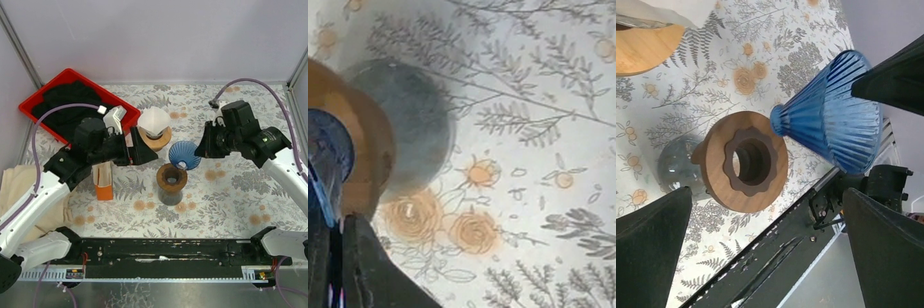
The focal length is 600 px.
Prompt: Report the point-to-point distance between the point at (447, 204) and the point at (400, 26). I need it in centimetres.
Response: 11.5 cm.

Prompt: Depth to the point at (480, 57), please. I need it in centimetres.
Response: 36.0 cm.

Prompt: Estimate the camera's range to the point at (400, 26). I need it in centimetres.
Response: 36.9 cm.

